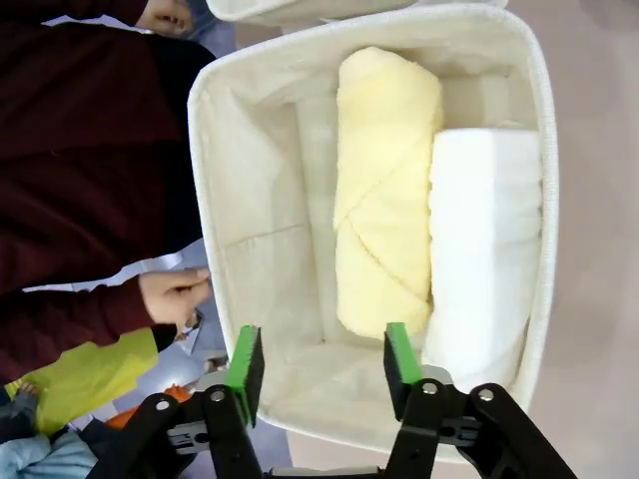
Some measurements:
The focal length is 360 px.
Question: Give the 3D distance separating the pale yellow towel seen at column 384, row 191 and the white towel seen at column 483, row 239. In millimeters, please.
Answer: Approximately 78 mm.

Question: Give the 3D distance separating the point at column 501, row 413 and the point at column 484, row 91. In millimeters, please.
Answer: Approximately 257 mm.

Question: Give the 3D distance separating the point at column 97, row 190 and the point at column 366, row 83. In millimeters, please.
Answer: Approximately 330 mm.

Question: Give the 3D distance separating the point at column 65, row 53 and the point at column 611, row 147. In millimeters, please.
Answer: Approximately 560 mm.

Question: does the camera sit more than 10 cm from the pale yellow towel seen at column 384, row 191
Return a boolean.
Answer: true

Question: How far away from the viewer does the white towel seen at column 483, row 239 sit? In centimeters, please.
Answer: Looks like 21.0 cm.

